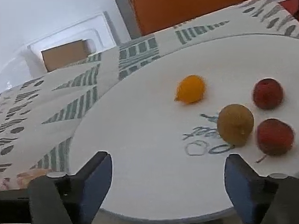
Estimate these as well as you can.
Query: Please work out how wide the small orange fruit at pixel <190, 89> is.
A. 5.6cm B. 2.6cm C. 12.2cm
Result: B
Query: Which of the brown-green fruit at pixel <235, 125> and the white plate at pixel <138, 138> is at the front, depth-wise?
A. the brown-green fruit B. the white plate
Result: A
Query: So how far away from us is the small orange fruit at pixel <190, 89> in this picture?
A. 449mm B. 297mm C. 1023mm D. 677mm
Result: B
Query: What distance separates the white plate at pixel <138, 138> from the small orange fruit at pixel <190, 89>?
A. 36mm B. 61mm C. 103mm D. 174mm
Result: B
